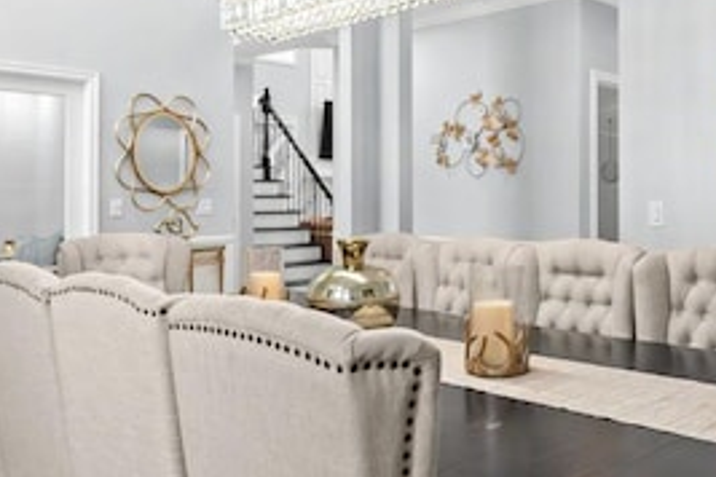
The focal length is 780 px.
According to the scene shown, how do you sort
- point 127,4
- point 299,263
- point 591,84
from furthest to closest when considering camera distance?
point 299,263 > point 127,4 > point 591,84

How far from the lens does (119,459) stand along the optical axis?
1.56 m

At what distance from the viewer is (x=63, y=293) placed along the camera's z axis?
1.71 meters

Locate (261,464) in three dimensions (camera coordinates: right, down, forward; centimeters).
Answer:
(-12, 32, 117)

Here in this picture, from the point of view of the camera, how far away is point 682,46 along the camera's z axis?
3374 mm

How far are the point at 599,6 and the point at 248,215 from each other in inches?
193

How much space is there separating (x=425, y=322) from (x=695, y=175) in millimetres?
1549

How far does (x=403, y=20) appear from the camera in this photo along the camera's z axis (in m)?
5.87

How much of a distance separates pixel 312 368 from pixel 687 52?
118 inches

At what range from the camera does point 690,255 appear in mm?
2327

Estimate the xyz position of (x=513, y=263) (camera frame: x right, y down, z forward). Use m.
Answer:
(0.56, 0.09, 2.72)

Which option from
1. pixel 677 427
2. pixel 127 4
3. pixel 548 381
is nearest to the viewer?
pixel 677 427

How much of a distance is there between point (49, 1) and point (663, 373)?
566 cm

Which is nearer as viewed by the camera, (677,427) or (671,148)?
(677,427)

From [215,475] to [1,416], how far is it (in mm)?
1100

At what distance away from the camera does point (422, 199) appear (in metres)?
6.52

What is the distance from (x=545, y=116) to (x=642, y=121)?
2.04m

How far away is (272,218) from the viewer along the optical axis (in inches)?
392

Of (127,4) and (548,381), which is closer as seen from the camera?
(548,381)

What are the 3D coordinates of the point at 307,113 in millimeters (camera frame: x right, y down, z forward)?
(-698, -1949, 12397)

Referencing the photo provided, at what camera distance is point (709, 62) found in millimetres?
3254

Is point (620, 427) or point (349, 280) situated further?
point (349, 280)

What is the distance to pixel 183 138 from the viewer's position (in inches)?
262
